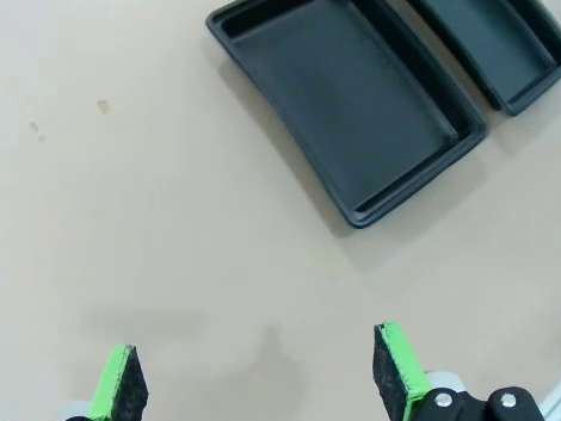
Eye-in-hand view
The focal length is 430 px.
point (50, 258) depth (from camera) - 27.6 centimeters
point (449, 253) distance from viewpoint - 31.1 centimeters
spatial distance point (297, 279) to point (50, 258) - 17.6 centimeters
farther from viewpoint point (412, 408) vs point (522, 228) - point (522, 228)
